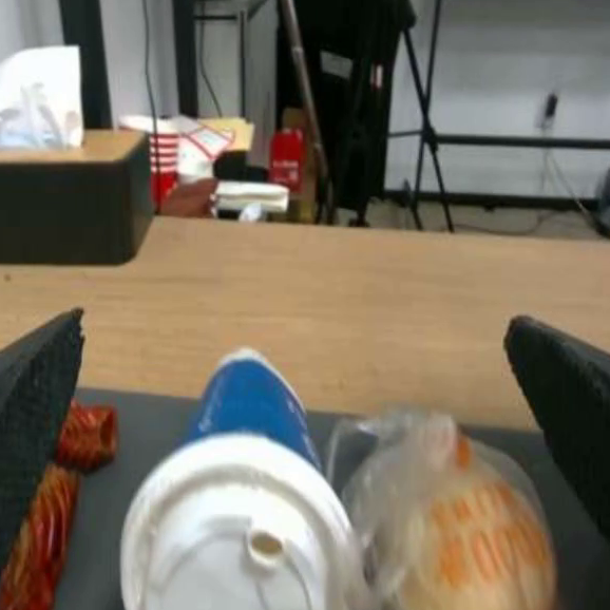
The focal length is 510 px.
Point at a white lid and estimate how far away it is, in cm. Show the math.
Location: (239, 554)
Edges: (121, 544), (354, 544)
Apparent span = 354 - 121 = 233 px
True span: about 8.4 cm
Distance from the camera = focal length * true span / apparent span = 510 * 8.4 / 233 = 18.4 cm
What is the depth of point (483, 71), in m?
2.411
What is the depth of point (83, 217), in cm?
47.4
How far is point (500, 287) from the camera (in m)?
0.453
